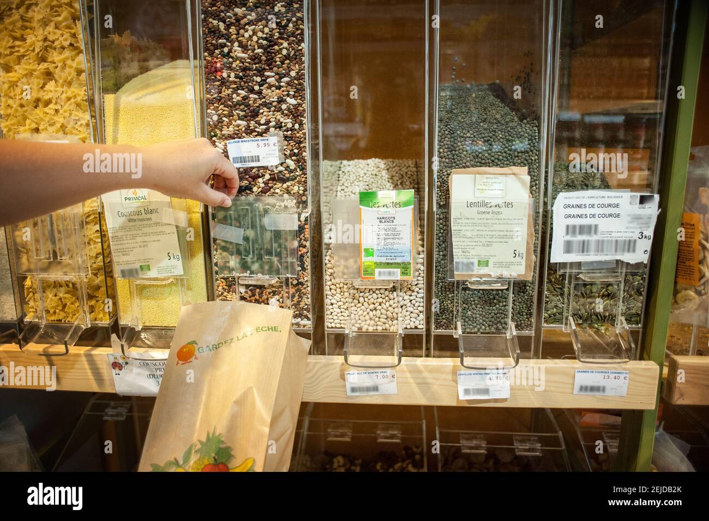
Report the longest visible dimension of the paper label on dispenser at (603, 225). [inches] Round it.
Answer: It's about 5 inches long.
How far back from the lens is the paper label on dispenser at (603, 225)? [inches] Round it.
Answer: The depth is 27 inches.
Distance between the paper label on dispenser at (603, 225) and the paper bag at (228, 390) please
[inches] Round it.
Answer: About 21 inches.
